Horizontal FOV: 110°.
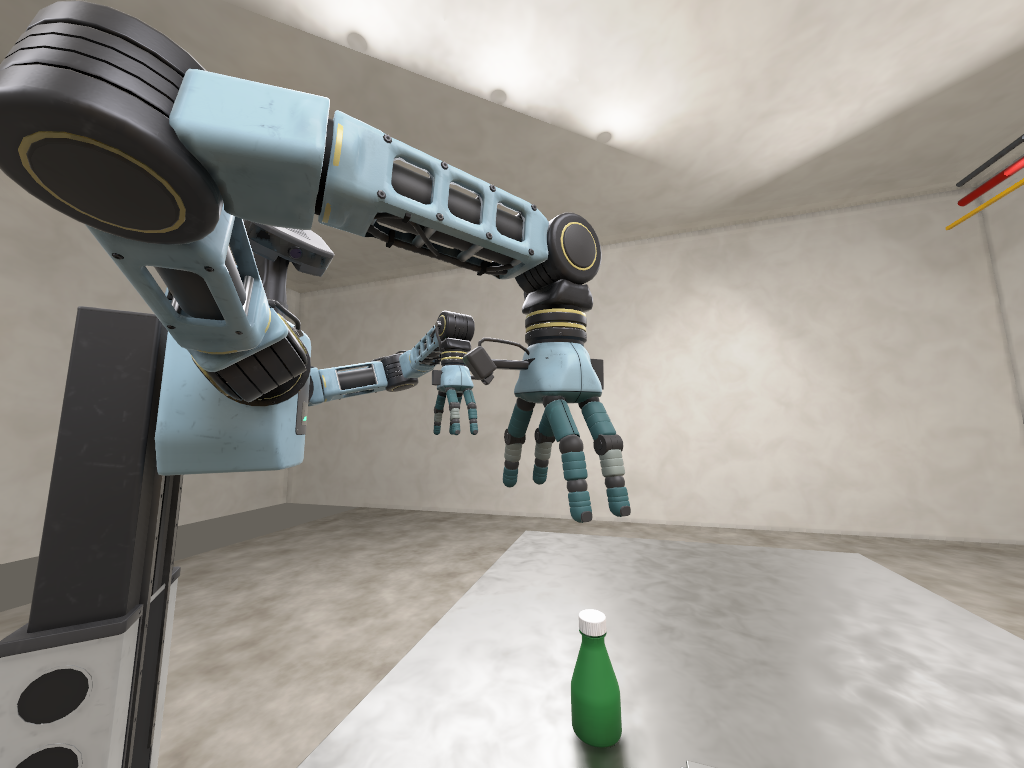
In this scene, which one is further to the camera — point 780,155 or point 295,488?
point 295,488

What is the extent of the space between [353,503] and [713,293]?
236.30 inches

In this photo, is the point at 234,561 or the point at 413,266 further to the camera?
the point at 413,266

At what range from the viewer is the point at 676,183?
3.770 m

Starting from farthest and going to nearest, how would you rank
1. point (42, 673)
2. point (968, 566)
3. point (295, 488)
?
point (295, 488), point (968, 566), point (42, 673)

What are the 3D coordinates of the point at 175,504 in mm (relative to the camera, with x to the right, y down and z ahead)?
(-561, 201, 599)

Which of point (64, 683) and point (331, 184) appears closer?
point (331, 184)

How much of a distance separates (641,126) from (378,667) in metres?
4.196

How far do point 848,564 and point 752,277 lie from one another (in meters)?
4.402

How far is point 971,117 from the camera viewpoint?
3010 mm

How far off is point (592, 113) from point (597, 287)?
228.0 centimetres

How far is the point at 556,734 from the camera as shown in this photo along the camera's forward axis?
43.4cm

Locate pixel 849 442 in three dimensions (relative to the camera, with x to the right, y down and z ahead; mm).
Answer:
(3697, 641, 3936)

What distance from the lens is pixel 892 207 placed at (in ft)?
13.392

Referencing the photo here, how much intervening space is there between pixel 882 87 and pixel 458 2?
3192mm

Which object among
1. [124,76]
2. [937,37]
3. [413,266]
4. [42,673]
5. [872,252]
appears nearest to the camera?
[124,76]

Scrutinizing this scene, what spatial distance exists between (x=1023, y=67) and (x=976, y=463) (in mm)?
3393

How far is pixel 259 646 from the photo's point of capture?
1959mm

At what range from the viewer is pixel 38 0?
6.951 feet

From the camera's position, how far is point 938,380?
12.399 feet

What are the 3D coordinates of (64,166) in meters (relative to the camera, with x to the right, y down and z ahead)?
(-0.226, -0.110, 0.181)

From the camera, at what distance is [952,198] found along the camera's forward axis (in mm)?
3931

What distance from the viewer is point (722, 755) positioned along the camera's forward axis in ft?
1.323
